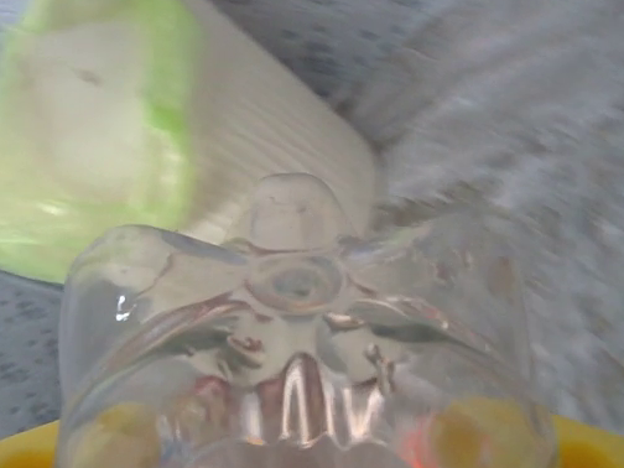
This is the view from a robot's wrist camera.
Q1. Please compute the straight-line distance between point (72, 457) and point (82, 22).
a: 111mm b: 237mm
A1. b

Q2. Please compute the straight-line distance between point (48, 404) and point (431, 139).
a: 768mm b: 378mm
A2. a

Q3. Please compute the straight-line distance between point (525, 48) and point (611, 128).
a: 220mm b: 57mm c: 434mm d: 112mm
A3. d

